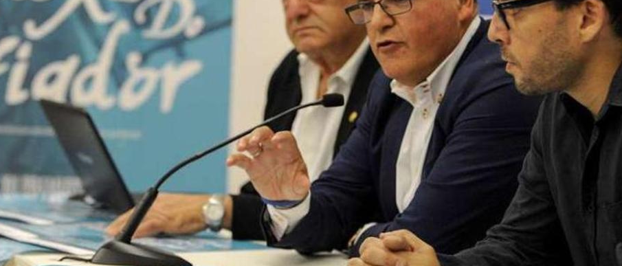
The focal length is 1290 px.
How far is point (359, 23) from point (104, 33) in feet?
6.67

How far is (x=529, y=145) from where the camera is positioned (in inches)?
99.5

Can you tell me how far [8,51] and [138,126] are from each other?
0.55m

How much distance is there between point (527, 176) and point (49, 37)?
2.91 metres

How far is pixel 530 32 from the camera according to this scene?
1963 mm

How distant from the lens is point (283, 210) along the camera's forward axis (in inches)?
108

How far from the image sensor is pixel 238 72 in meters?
4.74

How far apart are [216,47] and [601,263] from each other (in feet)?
9.51

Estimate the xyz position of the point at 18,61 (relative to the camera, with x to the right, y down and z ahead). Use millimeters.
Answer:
(-1079, -263, 4730)

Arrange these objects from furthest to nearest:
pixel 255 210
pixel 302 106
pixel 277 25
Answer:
pixel 277 25 > pixel 255 210 > pixel 302 106

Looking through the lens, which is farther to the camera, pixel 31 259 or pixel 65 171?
pixel 65 171

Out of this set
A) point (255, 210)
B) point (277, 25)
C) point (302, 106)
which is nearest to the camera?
point (302, 106)

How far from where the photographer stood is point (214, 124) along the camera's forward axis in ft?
15.6

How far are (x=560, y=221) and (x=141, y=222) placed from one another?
1.04 meters

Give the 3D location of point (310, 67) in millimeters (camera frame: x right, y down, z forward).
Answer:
(-2, -194, 3780)

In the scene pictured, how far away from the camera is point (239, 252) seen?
2876 millimetres

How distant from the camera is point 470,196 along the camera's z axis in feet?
8.25

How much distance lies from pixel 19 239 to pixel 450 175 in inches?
38.2

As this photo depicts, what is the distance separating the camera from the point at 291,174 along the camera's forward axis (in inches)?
103

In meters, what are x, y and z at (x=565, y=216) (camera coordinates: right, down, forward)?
(0.40, 0.13, 2.05)

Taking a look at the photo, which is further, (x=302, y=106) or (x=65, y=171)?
(x=65, y=171)

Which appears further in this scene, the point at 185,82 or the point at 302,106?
the point at 185,82

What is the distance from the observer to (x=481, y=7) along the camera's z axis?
137 inches
